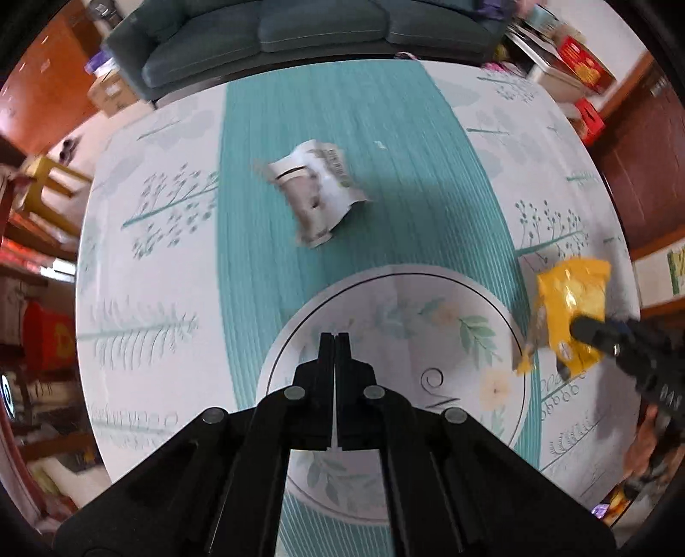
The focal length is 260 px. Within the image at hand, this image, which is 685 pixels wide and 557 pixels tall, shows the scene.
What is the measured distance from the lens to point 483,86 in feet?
0.754

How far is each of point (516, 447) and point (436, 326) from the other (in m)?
0.134

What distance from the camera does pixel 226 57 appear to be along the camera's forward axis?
2.711 ft

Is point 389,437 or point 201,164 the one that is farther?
point 201,164

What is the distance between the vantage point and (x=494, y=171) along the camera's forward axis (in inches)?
7.71

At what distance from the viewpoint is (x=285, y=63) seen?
101.4 cm

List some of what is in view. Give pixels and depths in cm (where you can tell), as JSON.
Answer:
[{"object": "yellow foil snack packet", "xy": [569, 312]}, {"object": "crumpled white-and-silver snack wrapper", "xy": [317, 193], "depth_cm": 18.5}]

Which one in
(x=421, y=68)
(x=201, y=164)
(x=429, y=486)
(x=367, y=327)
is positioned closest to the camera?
(x=429, y=486)

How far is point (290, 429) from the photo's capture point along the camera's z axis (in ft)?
0.208

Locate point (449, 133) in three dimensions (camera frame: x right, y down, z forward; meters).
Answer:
(0.106, -0.127, 0.205)

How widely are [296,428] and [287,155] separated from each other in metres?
0.192

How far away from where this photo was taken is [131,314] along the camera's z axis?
0.164m

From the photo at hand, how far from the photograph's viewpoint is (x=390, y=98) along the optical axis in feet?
0.707

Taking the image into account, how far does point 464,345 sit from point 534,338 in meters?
0.070

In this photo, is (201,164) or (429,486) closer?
(429,486)

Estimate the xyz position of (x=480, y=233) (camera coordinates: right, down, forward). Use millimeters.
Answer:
(112, -28, 180)

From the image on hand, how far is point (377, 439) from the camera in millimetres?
63

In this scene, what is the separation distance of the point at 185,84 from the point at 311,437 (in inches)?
58.40
